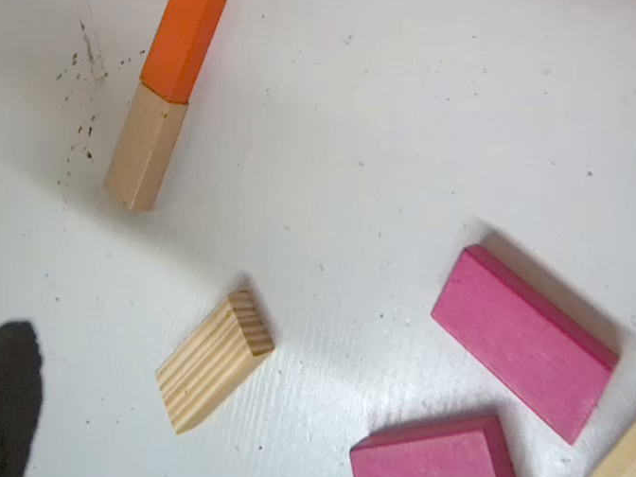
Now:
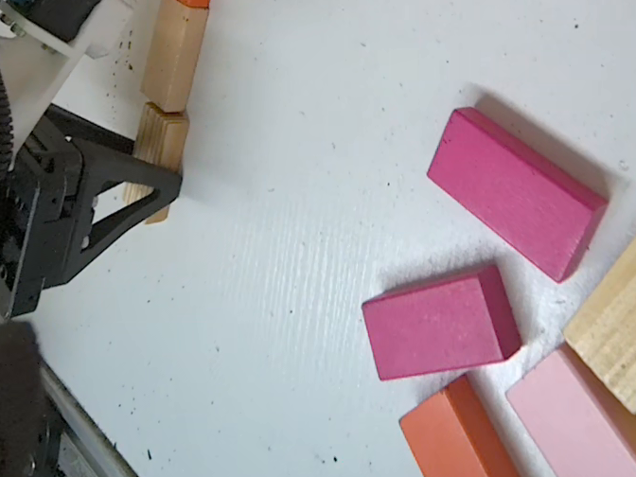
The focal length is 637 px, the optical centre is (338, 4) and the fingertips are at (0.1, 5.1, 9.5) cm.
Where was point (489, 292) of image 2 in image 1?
[494, 448]
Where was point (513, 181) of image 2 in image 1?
[524, 330]
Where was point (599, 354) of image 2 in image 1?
out of view
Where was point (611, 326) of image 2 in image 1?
out of view
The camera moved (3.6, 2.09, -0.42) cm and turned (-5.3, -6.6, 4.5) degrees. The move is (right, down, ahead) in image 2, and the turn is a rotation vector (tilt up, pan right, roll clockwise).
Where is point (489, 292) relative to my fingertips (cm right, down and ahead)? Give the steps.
Same point in image 1: (494, 448)
Lens distortion: small
Corrected for the turn = (494, 448) rotated by (5.3, 6.6, -4.5) degrees = (595, 364)
Parallax in x = 595 - 489 = 106 px
Pixels from centre = 595 - 338 = 257 px
Depth = (focal length * move right - pixels from centre * move ahead) / parallax = (637 * 3.6 - 257 * (-0.42)) / 106 = (2293.2 - (-107.94)) / 106 = 2401.14 / 106 = 22.7 cm
Right of the camera: about 5.4 cm
Down from the camera: about 9.6 cm
Offset = (right, down, depth) - fingertips = (5.4, 9.6, 22.7) - (0.1, 5.1, 9.5) = (5.3, 4.5, 13.2) cm
Between the fingers? no
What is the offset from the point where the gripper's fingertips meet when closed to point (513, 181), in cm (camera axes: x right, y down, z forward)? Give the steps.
Same point in image 1: (524, 330)
Lens distortion: small
Corrected for the turn = (524, 330) rotated by (5.3, 6.6, -4.5) degrees = (620, 253)
Parallax in x = 620 - 513 = 107 px
Pixels from centre = 620 - 338 = 282 px
Depth = (focal length * move right - pixels from centre * move ahead) / parallax = (637 * 3.6 - 282 * (-0.42)) / 107 = (2293.2 - (-118.44)) / 107 = 2411.64 / 107 = 22.5 cm
Right of the camera: about 6.2 cm
Down from the camera: about 5.8 cm
Offset = (right, down, depth) - fingertips = (6.2, 5.8, 22.5) - (0.1, 5.1, 9.5) = (6.1, 0.7, 13.0) cm
Between the fingers? no
